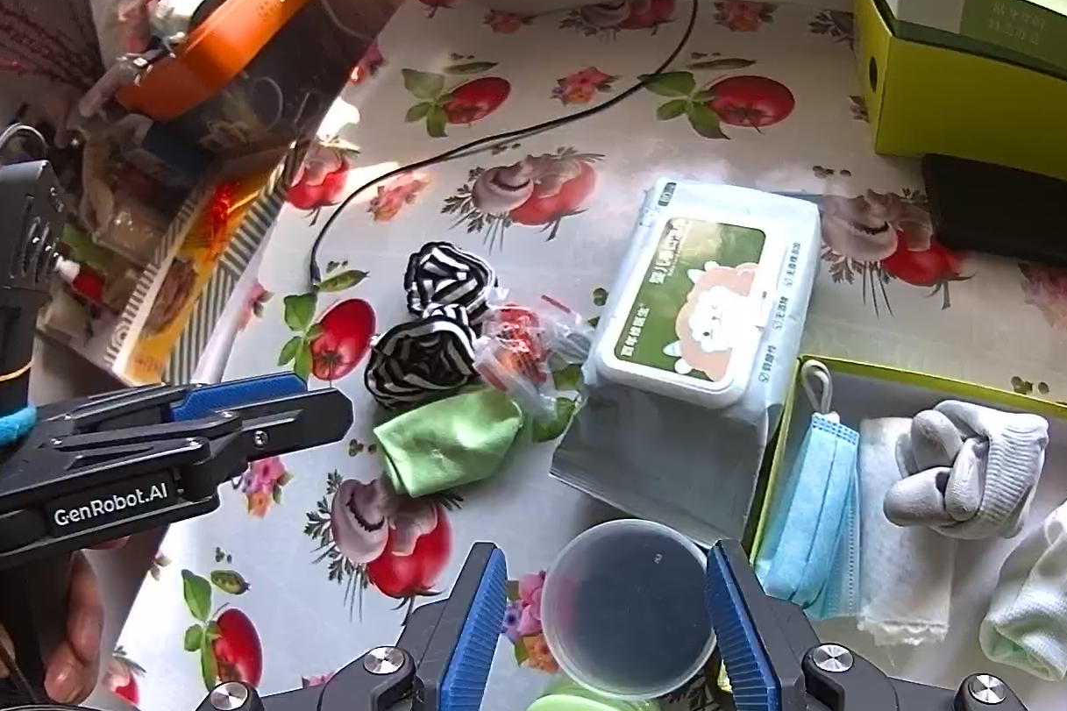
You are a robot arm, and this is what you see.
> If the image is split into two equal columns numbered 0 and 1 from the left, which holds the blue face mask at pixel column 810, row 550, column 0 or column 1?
column 1
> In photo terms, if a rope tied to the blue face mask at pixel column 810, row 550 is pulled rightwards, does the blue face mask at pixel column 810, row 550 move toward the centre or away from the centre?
away from the centre
